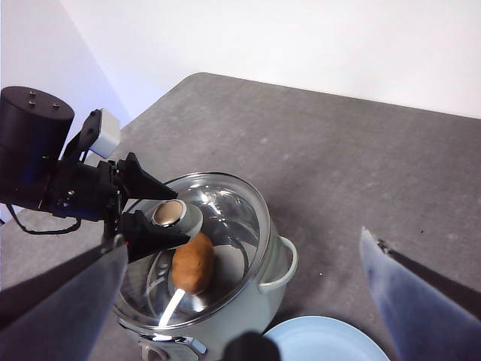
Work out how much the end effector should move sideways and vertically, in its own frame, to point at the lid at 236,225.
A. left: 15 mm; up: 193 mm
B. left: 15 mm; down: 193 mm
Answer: B
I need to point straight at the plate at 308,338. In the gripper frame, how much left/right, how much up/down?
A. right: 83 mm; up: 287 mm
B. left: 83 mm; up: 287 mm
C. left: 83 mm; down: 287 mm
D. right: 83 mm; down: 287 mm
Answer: D
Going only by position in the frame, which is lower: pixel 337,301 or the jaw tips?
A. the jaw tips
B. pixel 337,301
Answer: B
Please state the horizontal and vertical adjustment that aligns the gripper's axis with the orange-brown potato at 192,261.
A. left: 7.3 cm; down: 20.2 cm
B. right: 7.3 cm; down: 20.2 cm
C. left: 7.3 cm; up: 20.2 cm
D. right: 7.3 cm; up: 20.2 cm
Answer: A
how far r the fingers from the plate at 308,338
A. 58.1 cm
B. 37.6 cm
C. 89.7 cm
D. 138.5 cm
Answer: B
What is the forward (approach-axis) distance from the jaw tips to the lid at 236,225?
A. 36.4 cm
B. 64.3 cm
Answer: A
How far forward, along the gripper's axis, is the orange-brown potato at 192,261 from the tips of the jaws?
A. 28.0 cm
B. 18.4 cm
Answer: A
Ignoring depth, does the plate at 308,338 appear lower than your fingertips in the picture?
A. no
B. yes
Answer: B
